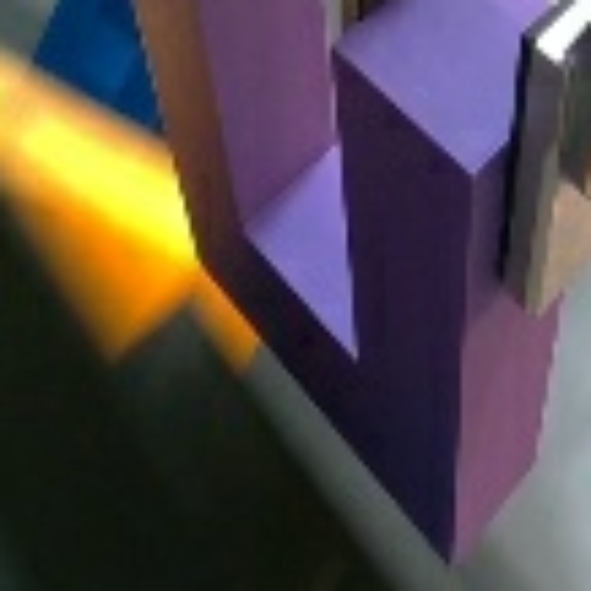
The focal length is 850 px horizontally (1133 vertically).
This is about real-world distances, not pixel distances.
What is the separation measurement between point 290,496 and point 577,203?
13.3cm

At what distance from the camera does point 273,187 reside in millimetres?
203

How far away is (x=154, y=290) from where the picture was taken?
0.310m

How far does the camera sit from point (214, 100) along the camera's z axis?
0.590 feet

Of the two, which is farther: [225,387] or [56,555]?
[225,387]

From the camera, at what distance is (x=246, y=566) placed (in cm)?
14.7

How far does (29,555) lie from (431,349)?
0.090m

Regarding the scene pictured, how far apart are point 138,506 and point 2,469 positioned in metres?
0.040

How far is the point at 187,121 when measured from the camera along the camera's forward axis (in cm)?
19.5

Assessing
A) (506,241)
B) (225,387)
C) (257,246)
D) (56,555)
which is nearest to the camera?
(506,241)

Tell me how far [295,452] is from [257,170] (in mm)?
70

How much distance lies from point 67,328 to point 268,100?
0.182 ft

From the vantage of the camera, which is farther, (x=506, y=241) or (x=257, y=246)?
(x=257, y=246)

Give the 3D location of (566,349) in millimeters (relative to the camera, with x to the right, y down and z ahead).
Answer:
(139, 21, 422)

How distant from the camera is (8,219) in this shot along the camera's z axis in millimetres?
197

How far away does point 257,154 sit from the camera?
194 mm

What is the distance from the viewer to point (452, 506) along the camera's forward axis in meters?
0.166

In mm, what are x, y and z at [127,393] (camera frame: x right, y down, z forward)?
(-32, 14, 169)

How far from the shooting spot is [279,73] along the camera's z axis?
0.189 meters

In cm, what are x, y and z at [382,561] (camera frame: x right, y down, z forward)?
(2.3, 5.2, 21.7)

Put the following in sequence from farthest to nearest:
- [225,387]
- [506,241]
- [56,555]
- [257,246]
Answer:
[225,387]
[257,246]
[56,555]
[506,241]

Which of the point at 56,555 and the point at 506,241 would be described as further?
the point at 56,555

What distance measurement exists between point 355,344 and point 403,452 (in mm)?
21
